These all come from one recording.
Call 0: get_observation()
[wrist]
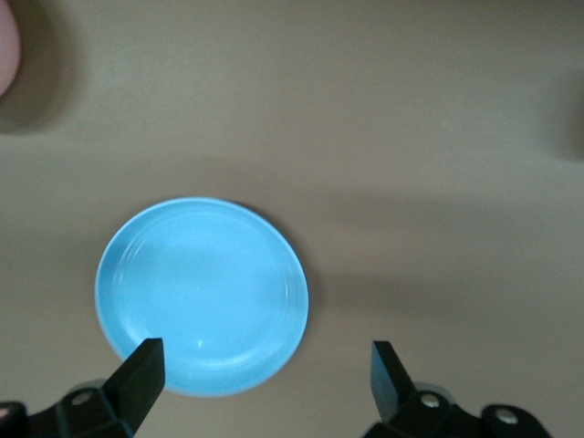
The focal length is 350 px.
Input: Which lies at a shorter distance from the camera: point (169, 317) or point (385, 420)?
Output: point (385, 420)
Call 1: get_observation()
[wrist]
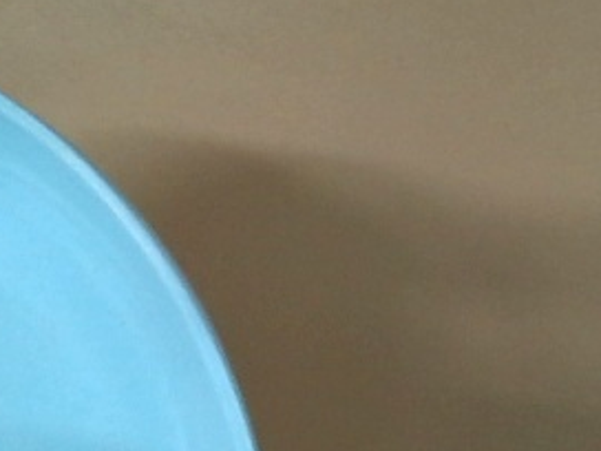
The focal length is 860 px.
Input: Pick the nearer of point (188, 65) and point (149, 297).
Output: point (149, 297)
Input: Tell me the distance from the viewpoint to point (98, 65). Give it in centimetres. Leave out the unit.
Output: 32.2
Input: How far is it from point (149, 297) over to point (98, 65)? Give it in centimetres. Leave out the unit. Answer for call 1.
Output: 18.2
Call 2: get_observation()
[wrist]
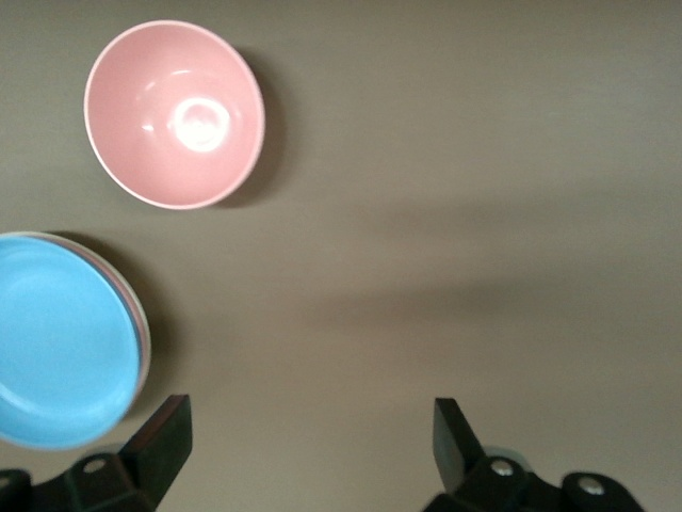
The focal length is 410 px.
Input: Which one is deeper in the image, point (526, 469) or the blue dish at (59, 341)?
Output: blue dish at (59, 341)
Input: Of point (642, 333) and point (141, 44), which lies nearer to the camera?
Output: point (141, 44)
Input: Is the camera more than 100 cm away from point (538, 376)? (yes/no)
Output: no
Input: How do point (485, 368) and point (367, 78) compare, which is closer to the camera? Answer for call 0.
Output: point (367, 78)
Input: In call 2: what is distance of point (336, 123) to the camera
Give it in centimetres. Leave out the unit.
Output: 36.1
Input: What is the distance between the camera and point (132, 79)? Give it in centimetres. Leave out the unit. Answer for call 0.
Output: 31.0
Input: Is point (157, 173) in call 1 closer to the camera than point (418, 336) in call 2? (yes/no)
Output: yes
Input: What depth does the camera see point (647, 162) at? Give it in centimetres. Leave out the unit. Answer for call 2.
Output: 36.2
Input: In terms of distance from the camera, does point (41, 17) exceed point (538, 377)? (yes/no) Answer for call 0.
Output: no
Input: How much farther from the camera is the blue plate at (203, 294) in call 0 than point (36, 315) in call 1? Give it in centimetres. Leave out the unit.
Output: 17.9
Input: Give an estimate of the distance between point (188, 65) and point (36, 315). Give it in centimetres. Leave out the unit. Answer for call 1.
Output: 16.8
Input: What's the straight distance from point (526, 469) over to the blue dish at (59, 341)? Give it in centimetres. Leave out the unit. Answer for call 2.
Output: 43.4
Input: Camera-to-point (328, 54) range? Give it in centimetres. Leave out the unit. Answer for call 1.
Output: 31.3
